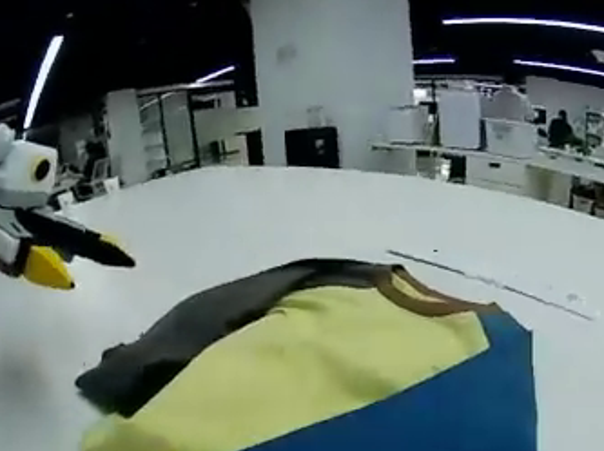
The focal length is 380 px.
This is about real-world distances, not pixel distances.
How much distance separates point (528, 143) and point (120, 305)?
242.3 centimetres

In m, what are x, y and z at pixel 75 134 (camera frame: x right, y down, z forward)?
(-3.547, -1.698, 5.283)

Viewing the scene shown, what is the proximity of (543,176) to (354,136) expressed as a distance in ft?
4.604

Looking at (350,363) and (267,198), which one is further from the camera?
(267,198)

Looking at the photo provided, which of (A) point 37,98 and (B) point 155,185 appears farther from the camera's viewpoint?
(A) point 37,98

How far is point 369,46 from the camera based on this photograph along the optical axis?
9.525 ft

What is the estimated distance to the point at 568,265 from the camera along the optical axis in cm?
46.0

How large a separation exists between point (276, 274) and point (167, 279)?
0.168 m

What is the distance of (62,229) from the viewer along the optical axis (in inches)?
13.67

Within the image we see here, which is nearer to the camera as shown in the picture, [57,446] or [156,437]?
[156,437]

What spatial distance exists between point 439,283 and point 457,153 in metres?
2.108

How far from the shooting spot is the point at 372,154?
9.752ft

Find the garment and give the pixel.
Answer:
(325, 417)

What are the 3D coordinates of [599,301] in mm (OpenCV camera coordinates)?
(357, 64, 353)

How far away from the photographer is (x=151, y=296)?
0.446 metres

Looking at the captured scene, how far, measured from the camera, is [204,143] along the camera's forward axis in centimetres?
606.4

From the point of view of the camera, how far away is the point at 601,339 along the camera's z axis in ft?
0.921

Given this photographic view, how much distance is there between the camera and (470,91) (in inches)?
86.76
